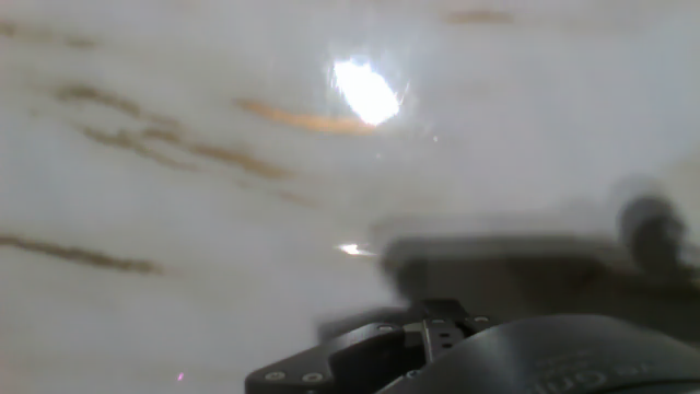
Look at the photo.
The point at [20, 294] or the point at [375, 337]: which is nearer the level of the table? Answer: The point at [20, 294].
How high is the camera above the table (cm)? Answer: 23.2 cm.
